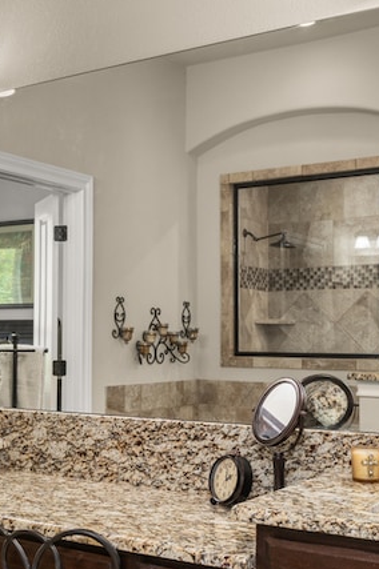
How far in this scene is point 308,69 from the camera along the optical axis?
2347mm

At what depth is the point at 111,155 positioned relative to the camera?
265 cm

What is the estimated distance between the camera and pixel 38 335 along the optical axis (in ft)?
9.03

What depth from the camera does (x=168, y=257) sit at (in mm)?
2503

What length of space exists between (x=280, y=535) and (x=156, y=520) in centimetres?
44

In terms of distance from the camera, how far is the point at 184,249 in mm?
2474

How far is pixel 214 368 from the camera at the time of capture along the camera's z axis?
239 centimetres

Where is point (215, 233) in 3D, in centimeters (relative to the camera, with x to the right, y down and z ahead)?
(7, -14, 243)

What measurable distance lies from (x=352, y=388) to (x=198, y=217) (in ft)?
2.20

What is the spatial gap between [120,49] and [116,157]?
35 centimetres

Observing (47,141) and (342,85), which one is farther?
(47,141)

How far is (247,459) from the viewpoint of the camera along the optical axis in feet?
7.62

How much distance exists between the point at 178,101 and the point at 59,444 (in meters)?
1.15

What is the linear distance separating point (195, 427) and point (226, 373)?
0.19m

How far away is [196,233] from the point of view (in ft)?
8.07

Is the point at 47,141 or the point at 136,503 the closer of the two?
the point at 136,503

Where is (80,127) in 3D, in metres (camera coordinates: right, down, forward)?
(-0.36, -0.51, 2.74)

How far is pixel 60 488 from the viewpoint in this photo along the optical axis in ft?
7.99

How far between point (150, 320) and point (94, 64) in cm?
89

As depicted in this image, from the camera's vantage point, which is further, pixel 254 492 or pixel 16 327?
pixel 16 327

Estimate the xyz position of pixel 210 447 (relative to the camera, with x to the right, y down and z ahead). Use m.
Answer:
(0.06, 0.48, 2.40)
